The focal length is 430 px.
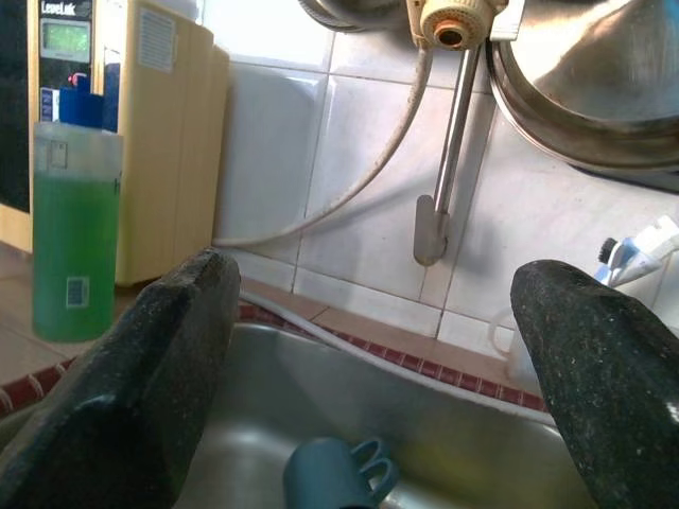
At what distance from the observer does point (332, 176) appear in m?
0.516

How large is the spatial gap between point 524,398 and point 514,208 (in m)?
0.189

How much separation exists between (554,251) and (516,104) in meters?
0.155

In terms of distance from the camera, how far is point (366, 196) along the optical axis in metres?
0.505

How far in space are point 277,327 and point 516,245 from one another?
0.272 meters

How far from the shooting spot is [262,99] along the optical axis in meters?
0.538

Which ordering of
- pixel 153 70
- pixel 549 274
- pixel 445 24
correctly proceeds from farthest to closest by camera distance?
pixel 153 70
pixel 445 24
pixel 549 274

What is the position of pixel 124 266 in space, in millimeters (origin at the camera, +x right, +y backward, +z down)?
(-210, -415, 18)

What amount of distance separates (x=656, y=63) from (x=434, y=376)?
12.52 inches

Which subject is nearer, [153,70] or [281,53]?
[153,70]

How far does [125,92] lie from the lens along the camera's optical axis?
0.382 metres

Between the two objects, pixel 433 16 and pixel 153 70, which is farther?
pixel 153 70

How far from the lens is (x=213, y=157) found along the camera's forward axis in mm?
524

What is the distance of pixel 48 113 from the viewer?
419mm

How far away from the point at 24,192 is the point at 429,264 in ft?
1.409

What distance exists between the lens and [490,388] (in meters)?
0.408

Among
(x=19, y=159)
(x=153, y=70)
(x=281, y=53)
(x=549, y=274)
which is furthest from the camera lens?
(x=281, y=53)

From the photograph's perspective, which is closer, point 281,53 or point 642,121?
point 642,121

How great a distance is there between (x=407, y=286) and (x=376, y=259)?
0.163ft

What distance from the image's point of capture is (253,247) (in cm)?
56.9

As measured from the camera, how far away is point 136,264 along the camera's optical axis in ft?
1.403

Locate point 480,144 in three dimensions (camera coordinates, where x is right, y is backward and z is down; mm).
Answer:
(148, -450, -109)

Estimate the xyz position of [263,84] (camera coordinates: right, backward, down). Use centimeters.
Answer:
(-9.6, -53.5, -20.6)
